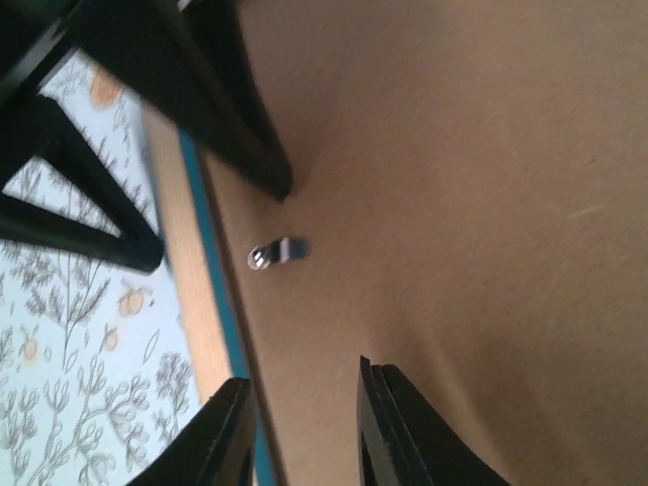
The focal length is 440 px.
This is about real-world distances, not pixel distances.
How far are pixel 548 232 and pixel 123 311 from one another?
16.5cm

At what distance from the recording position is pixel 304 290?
144 mm

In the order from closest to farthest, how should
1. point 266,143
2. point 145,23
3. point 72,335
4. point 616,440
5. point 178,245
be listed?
point 145,23 → point 616,440 → point 266,143 → point 178,245 → point 72,335

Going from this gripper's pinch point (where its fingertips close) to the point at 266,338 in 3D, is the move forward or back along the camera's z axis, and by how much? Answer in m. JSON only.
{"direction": "forward", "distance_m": 0.050}

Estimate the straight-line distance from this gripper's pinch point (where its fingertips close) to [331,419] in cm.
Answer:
4.2

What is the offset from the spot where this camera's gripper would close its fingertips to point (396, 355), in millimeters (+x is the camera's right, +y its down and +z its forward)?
(25, -2, 33)

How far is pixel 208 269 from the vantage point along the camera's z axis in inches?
6.16

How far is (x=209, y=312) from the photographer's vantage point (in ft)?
0.501

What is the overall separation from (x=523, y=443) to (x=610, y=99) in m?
0.093

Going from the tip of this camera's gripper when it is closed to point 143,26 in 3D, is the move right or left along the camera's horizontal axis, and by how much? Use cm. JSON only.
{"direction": "left", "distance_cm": 3.2}

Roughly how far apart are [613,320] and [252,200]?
114 mm

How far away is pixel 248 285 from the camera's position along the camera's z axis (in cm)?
15.2

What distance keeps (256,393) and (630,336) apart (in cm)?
10.6

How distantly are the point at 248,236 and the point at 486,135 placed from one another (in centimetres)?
8.4

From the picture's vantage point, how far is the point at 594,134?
0.120 m

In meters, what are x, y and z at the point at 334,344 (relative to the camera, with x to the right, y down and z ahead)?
(0.003, 0.032, 0.136)

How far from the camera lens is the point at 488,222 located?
0.126 metres

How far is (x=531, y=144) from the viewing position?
12.6 centimetres

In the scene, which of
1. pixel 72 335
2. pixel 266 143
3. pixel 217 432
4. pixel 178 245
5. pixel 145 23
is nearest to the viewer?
pixel 217 432

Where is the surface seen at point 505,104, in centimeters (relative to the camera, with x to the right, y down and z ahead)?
(5.3, -4.0, 13.1)

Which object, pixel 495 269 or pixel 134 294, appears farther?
pixel 134 294

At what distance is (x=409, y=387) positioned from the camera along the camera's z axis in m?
0.080

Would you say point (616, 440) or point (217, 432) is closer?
point (217, 432)

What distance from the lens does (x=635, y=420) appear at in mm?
105

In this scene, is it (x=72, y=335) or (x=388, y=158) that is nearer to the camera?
(x=388, y=158)

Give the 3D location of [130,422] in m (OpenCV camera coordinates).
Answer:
(-0.079, 0.073, 0.170)

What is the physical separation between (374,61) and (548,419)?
4.72 inches
